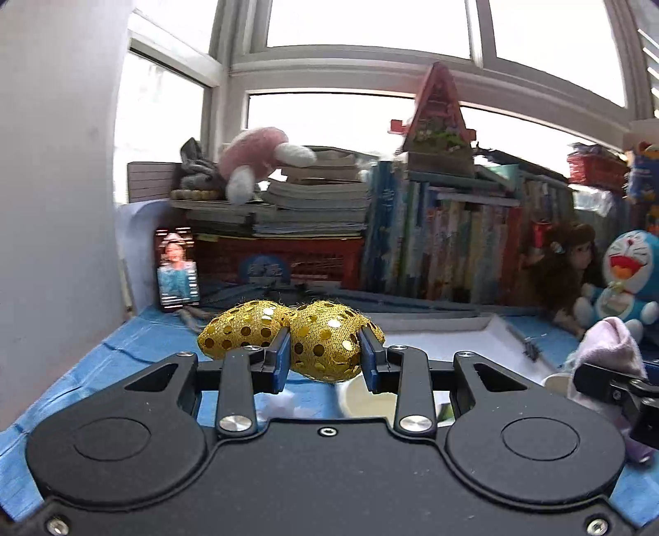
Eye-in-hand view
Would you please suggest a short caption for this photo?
Gripper holding a spotted gold item
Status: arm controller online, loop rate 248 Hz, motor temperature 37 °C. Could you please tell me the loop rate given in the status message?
The loop rate is 248 Hz.
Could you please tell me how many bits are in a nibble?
Four bits
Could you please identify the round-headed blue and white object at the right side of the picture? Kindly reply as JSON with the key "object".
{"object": "Doraemon toy"}
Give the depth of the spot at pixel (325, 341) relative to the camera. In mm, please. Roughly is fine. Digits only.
138
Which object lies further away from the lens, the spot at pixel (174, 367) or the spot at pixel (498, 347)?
spot at pixel (498, 347)
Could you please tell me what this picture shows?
A black robotic gripper holds a shiny gold item with dark spots above a blue-covered surface, with books, magazines and toys by the windows behind it.
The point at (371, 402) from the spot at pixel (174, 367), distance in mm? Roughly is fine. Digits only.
193
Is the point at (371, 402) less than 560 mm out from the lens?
Yep
